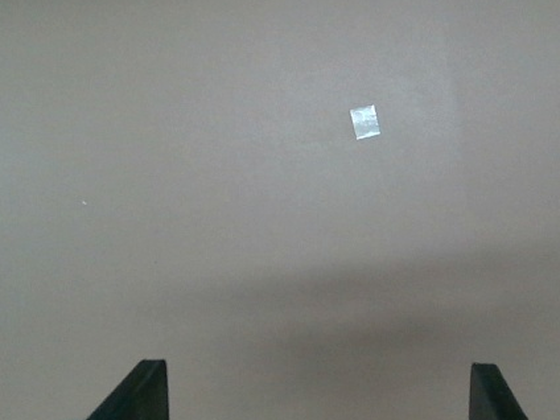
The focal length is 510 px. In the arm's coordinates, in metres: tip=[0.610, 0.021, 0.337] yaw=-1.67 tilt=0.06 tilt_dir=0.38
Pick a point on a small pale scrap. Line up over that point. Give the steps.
Small pale scrap: pixel (365, 118)
Where the gripper would land: (353, 232)
Error right in the image ≈ 0.013 m
Error up in the image ≈ 0.113 m
Image right, in the arm's axes = (cos(yaw), sin(yaw)) = (cos(-1.67), sin(-1.67)) = (-0.099, -0.995)
Image up, in the arm's axes = (-sin(yaw), cos(yaw)) = (0.995, -0.099)
Move = error right × image right + error up × image up = 0.013 × (-0.099, -0.995) + 0.113 × (0.995, -0.099) = (0.111, -0.024) m
Target = tip + move = (0.610, 0.021) + (0.111, -0.024) = (0.721, -0.003) m
Length of the move = √(0.111² + (-0.024)²) = 0.114 m
Lined up before moving (within 0.02 m)? 0.114 ≥ 0.02, so no
